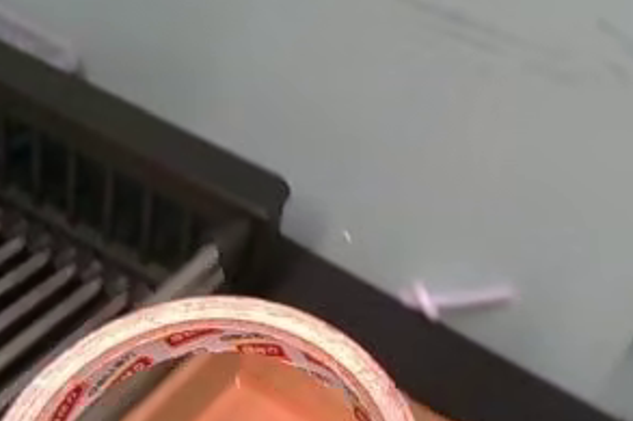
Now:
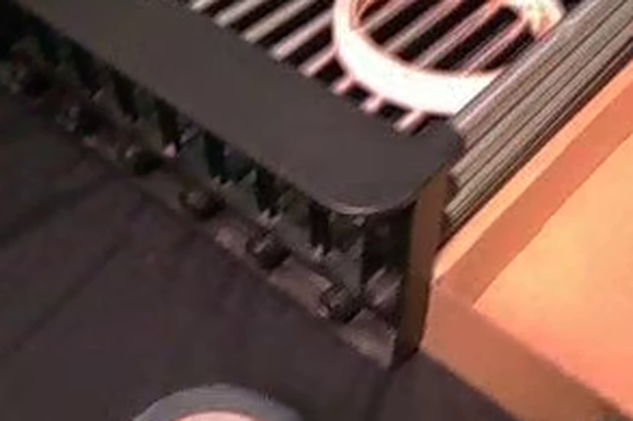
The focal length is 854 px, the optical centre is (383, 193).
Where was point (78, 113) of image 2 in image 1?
out of view
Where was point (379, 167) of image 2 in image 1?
out of view
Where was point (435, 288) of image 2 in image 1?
out of view
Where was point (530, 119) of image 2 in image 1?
out of view
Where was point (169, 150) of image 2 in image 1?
out of view
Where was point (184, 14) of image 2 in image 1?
out of view
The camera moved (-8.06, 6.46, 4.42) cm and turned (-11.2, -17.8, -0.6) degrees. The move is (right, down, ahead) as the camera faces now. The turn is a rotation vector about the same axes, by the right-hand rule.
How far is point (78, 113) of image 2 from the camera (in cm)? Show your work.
In image 1: out of view, so can't triangulate
Depth ≈ 31.8 cm
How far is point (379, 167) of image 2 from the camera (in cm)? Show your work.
In image 1: out of view, so can't triangulate
Depth ≈ 20.0 cm
